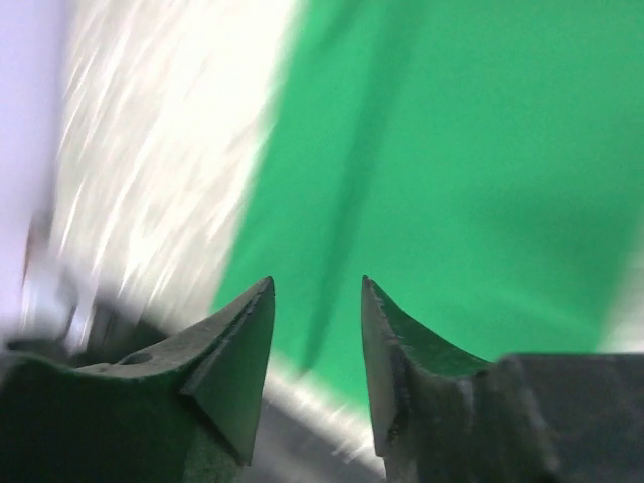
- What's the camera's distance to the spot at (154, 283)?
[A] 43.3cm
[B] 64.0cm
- [A]
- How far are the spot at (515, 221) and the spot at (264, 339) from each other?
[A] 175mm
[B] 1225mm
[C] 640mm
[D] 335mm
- [A]
